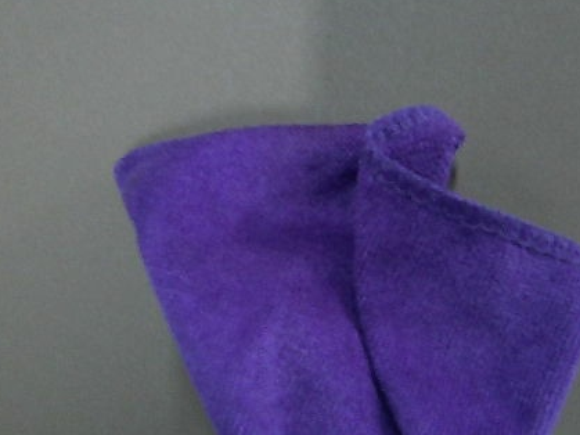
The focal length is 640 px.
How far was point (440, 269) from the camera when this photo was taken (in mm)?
150

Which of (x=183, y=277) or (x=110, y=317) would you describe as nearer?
(x=183, y=277)

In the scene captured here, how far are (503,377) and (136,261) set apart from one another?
9.9cm

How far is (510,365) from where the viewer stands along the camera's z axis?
0.145 meters

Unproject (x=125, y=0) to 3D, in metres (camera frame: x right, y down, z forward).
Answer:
(-0.043, -0.057, 0.176)

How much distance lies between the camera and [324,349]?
5.84 inches

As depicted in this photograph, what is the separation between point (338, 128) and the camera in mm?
166

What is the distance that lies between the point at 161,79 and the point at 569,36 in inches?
4.34

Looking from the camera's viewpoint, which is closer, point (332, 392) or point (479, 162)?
point (332, 392)

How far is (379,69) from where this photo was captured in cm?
17.1

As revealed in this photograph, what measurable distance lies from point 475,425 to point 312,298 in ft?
0.158

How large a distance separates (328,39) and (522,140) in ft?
0.193

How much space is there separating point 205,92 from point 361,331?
0.249 feet

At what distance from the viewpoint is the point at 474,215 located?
0.485ft

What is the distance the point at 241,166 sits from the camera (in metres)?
0.161

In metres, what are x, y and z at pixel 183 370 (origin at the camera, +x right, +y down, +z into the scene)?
(-0.029, 0.042, 0.176)

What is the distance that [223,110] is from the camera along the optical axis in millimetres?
174

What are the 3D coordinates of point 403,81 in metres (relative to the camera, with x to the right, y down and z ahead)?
(0.031, -0.037, 0.171)

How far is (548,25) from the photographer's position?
0.168m

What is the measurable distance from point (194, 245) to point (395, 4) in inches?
3.26

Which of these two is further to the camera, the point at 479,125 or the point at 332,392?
the point at 479,125
